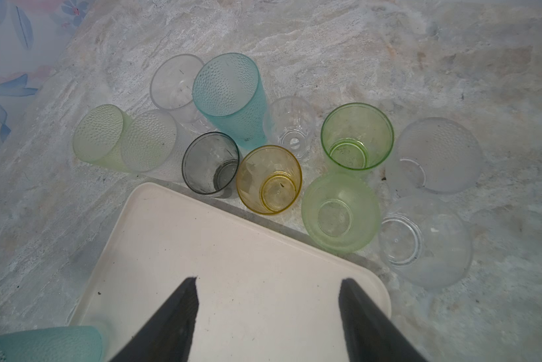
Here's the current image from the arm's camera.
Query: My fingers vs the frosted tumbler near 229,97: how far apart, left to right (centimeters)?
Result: Left by 4.0 cm
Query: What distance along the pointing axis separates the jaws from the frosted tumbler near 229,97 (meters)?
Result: 0.187 m
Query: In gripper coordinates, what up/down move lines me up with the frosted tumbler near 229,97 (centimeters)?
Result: Up by 3.8 cm
